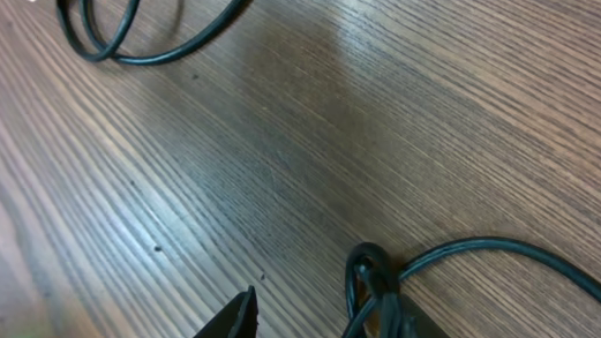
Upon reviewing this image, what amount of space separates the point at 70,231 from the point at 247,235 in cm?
14.0

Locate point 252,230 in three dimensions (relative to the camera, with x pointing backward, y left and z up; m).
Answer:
(-0.204, 0.026, -0.033)

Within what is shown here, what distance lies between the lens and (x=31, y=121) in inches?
11.62

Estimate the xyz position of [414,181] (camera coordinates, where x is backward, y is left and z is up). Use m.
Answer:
(-0.171, -0.053, -0.006)

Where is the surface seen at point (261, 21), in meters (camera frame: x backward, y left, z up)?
(-0.219, 0.022, 0.085)

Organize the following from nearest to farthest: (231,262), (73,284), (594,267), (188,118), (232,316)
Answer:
(232,316), (594,267), (231,262), (188,118), (73,284)

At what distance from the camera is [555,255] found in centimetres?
14.3

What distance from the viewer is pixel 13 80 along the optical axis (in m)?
0.312

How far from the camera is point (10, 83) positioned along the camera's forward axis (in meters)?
0.312

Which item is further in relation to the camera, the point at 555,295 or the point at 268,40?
the point at 268,40

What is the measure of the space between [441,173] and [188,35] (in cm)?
17.6

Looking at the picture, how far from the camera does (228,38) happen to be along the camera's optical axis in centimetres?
22.7

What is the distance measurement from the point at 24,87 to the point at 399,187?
0.301 meters

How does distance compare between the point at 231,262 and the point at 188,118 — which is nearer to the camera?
the point at 231,262

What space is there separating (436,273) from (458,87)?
86mm

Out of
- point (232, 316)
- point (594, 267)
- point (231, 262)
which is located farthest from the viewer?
point (231, 262)

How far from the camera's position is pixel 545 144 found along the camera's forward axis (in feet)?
0.494

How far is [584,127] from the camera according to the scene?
14.5cm

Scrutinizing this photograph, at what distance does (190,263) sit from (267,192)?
0.063 m

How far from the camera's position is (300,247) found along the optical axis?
19.1 cm

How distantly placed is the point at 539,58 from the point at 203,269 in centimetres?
19.8

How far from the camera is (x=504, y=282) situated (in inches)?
5.92
